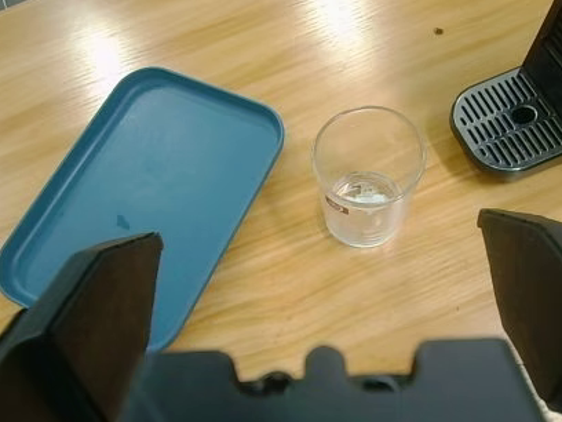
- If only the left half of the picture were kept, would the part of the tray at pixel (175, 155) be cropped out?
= no
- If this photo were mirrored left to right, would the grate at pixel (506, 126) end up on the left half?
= yes
